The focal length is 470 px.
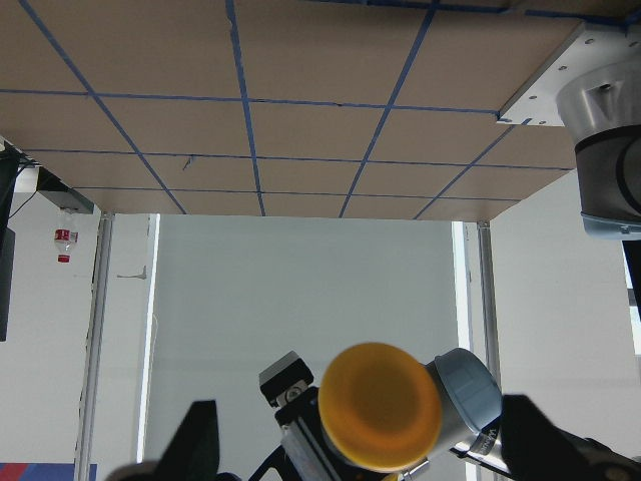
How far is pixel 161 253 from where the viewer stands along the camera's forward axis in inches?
100.63

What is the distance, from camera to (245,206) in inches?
53.16

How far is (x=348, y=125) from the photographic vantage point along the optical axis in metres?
0.845

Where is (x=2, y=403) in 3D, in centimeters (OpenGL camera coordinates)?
(-163.5, -83.1, -236.2)

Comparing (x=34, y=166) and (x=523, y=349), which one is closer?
(x=34, y=166)

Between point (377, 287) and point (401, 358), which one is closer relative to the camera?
point (401, 358)

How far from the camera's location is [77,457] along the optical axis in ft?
4.074

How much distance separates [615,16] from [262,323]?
2189 mm

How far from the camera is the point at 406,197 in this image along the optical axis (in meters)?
1.266

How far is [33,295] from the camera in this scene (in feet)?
8.075

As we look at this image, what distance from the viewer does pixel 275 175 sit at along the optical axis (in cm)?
109.7

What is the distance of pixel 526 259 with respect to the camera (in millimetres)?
2642

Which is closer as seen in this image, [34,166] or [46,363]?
[34,166]

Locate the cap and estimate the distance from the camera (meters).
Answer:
(381, 406), 0.179 meters

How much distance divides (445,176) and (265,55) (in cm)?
59.8

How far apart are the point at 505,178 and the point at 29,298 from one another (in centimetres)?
244.2

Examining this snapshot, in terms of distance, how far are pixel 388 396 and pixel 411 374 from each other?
0.012 metres

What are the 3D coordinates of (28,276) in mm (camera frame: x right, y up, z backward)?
(-1568, -189, -2477)
